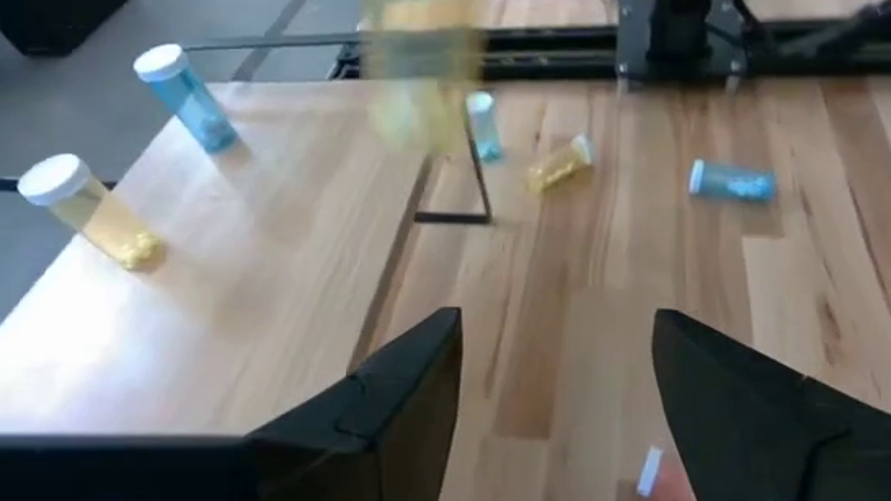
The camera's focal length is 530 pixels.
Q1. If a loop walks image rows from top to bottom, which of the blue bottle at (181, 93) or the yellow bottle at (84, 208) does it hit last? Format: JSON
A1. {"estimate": "the yellow bottle"}

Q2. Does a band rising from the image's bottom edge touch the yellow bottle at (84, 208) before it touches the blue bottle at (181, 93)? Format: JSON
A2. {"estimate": "yes"}

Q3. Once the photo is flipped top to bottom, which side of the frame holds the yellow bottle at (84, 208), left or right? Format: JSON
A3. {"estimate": "left"}

